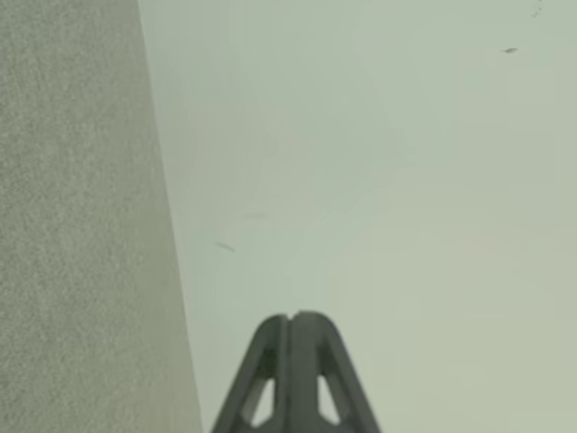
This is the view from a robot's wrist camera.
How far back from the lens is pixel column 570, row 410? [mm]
617 millimeters.
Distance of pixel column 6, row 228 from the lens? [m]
Somewhere near 0.28 meters.
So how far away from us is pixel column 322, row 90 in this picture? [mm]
I'd say 571 millimeters.
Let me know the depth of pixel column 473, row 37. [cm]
I'd say 54 centimeters.
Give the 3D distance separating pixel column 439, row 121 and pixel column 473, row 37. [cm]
They're about 6 centimeters apart.
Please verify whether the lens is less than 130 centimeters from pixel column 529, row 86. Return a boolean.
true
